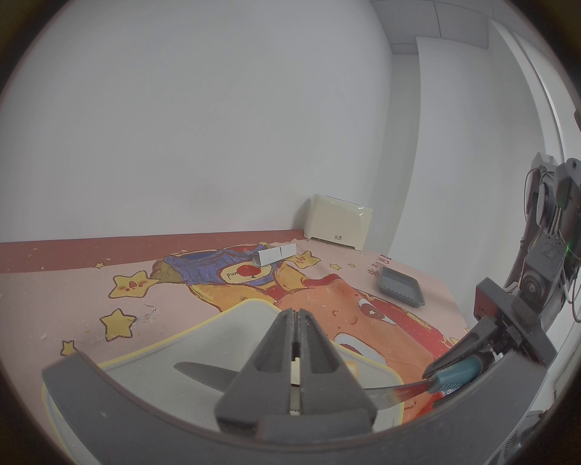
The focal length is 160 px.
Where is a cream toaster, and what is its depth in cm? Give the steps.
Pixel: (333, 220)
Endpoints: (307, 214), (368, 230)
Span in the image = sqrt((368 - 307)^2 + (230 - 214)^2) = 63 px
True span ≈ 22.9 cm
Distance = focal length * true span / span in the image = 160 * 22.9 / 63 = 58.2 cm
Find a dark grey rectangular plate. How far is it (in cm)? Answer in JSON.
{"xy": [396, 285], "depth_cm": 31.8}
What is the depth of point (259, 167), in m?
0.42
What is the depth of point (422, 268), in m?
0.97
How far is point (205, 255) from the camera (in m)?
0.26
